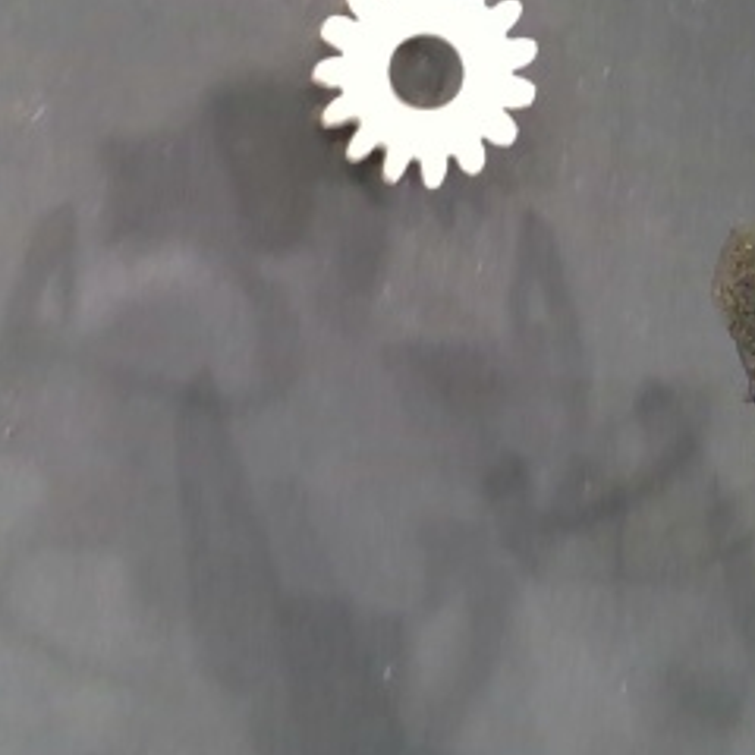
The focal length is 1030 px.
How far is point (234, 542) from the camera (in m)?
0.231
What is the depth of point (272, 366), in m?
0.225
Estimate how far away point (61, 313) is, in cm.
22.1
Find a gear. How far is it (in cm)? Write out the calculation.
Location: (419, 11)
Endpoints: (346, 150), (489, 7)
Apparent size = √((489 - 346)² + (150 - 7)²) = 202 px
True size ≈ 3.8 cm
Depth = focal length · true size / apparent size = 1030 · 3.8 / 202 = 19.4 cm
